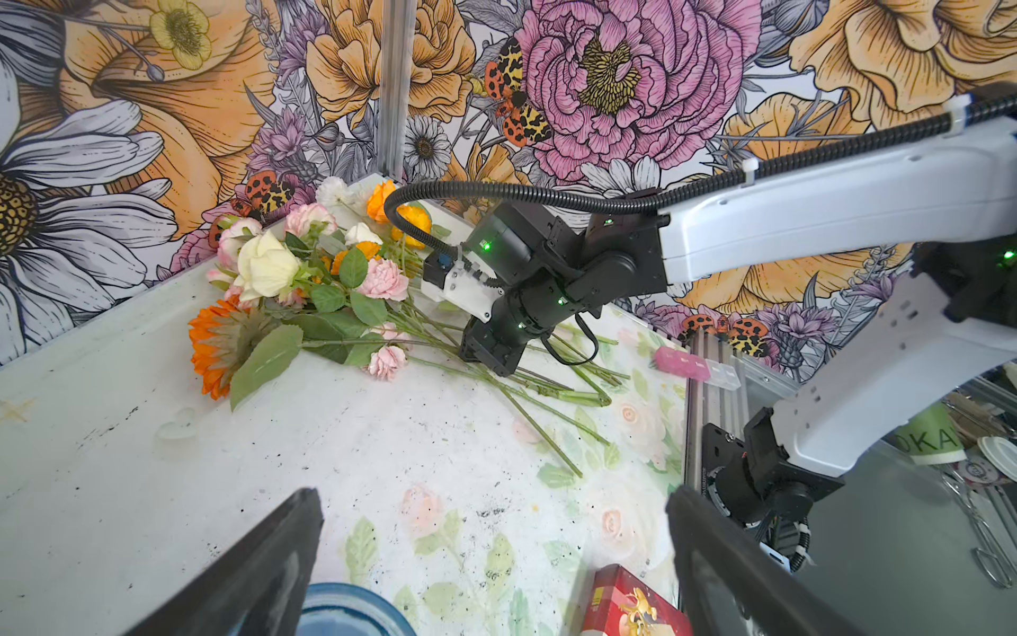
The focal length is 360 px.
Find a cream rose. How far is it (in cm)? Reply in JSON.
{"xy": [266, 263], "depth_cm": 39.3}
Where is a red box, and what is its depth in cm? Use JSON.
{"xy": [626, 610], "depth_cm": 33.1}
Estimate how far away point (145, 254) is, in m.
0.447
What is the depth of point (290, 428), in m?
0.391
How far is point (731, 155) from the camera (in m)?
0.537
